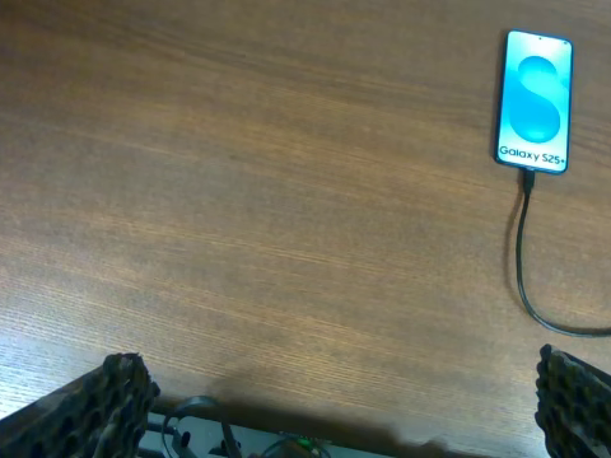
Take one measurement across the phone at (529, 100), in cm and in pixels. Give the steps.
Actual size: about 7.5 cm
Edges: (501, 98), (571, 105)
Apparent size = sqrt((571 - 501)^2 + (105 - 98)^2) = 70 px
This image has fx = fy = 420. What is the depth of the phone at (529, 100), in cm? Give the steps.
Depth = focal length * actual size / apparent size = 420 * 7.5 / 70 = 45.0 cm
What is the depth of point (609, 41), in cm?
46.4
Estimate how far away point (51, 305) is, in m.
0.353
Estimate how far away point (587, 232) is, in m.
0.413
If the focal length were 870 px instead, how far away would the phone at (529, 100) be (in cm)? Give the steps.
Depth = focal length * actual size / apparent size = 870 * 7.5 / 70 = 93.2 cm
